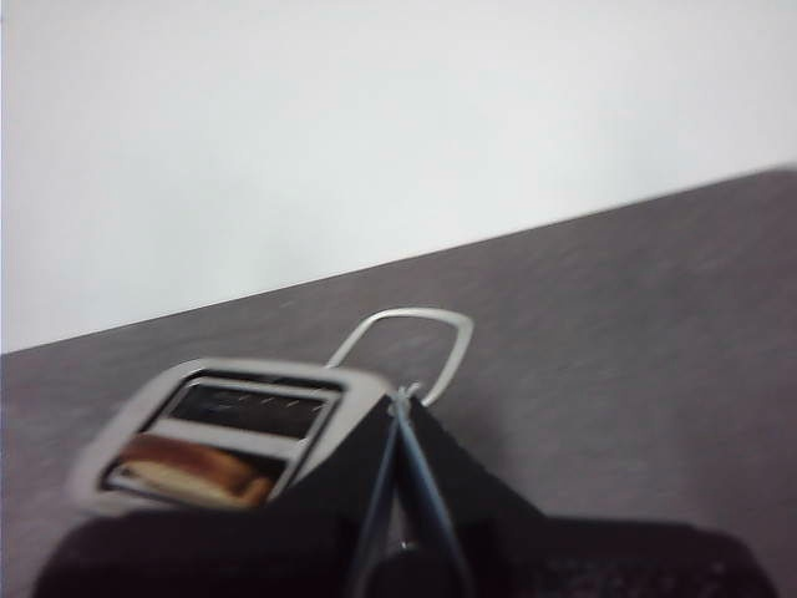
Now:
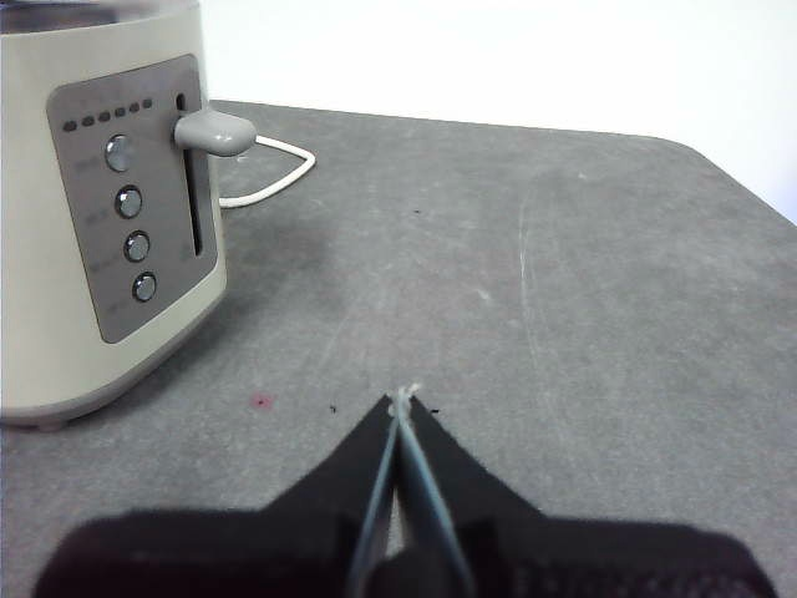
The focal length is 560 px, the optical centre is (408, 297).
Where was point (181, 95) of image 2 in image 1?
hidden
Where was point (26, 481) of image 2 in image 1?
out of view
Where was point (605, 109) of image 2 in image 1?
[721, 174]
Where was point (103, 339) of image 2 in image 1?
out of view
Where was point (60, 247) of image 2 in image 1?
out of view
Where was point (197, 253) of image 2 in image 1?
hidden
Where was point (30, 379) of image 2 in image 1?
out of view
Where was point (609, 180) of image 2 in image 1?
[739, 269]
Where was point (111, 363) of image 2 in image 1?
out of view
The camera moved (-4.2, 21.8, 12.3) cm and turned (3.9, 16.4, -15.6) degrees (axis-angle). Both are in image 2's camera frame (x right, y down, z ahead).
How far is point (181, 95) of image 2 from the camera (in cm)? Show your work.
In image 1: hidden, so can't triangulate
Depth by eye ≈ 24.6 cm
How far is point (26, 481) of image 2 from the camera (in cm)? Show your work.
In image 1: out of view, so can't triangulate
Depth by eye ≈ 23.8 cm
